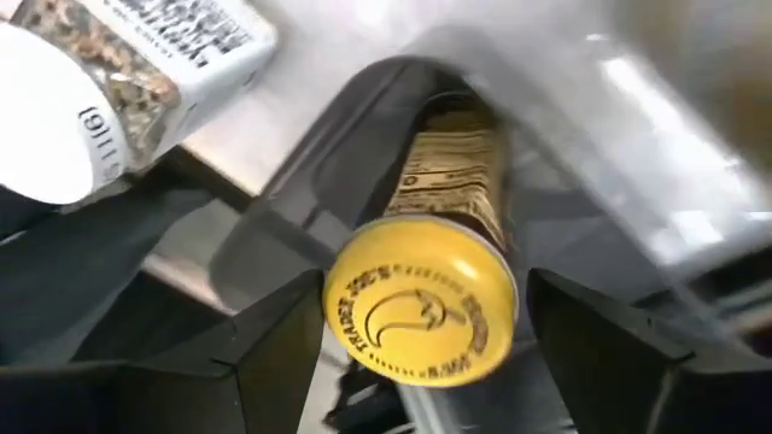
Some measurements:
Operator: Hauling the yellow-lidded jar near (420, 317) over to the white-lidded jar near (85, 86), which side of the yellow-lidded jar near (420, 317) is the trailing side, right or left? Answer in JSON.
Robot: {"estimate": "right"}
Operator: When handing tools across in bottom-to-top image order, which of the white-lidded jar near (85, 86) or the yellow-lidded jar near (420, 317) passes over last? Answer in JSON.
Robot: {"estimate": "the white-lidded jar"}
Operator: To reach the yellow-lidded jar near (420, 317) starting at the white-lidded jar near (85, 86), which would be the wrong way to move in the image, right or left? Answer in JSON.
Robot: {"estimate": "left"}
